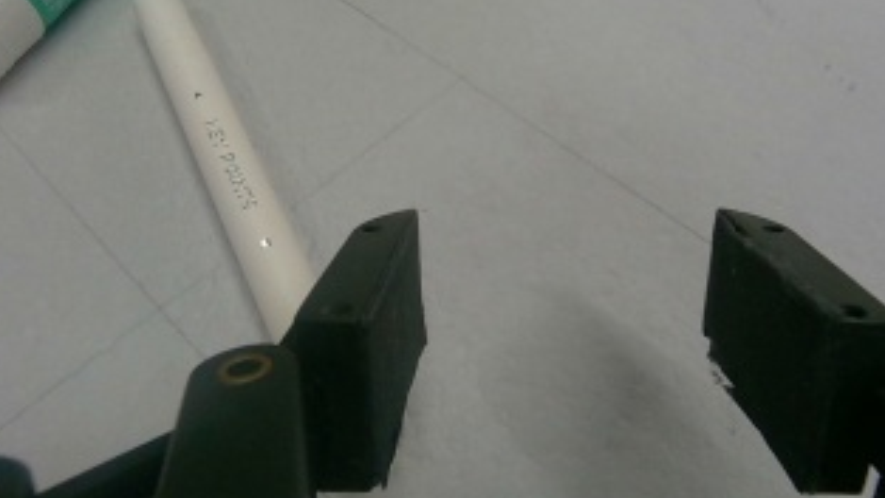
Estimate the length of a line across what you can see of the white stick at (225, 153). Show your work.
True span ~ 1.2 cm
Opposite edges: (199, 166), (250, 143)
Span in the image = sqrt((250 - 199)**2 + (166 - 143)**2) = 56 px
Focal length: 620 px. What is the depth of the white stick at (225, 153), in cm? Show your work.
Depth = focal length * true span / span in the image = 620 * 1.2 / 56 = 13.3 cm
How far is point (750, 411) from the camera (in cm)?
8.5
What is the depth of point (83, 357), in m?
0.124
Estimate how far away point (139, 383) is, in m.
0.121
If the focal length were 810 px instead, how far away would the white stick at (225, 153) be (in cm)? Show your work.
Depth = focal length * true span / span in the image = 810 * 1.2 / 56 = 17.4 cm
